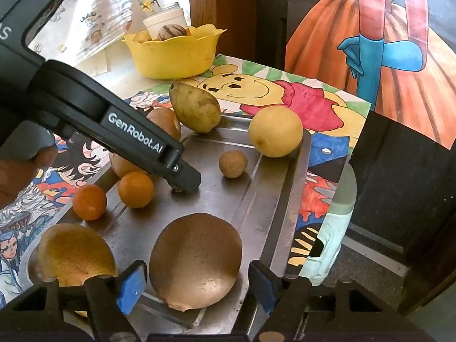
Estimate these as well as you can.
Asked which side of the large brown fruit at <194, 259> the rough yellow fruit at <72, 252> is on, which answer would be the truth, right or left?
1: right 2: left
Answer: 2
If you extend the line from the large brown fruit at <194, 259> through the rough yellow fruit at <72, 252> beyond the rough yellow fruit at <72, 252>, does it keep heading right or left horizontally?
1: left 2: right
Answer: 1
